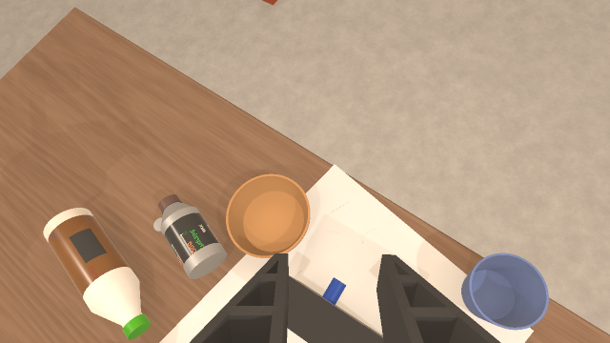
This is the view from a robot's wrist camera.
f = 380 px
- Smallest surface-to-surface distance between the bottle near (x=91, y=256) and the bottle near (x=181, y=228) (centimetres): 5.9 centimetres
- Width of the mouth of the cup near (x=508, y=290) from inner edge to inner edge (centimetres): 7.1 centimetres
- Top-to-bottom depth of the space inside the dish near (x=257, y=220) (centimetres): 3.3 centimetres
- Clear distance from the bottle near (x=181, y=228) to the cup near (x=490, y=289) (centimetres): 29.3 centimetres
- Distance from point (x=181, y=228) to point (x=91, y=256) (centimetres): 12.0 centimetres
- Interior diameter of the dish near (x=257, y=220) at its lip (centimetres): 10.7 centimetres
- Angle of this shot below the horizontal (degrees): 67 deg
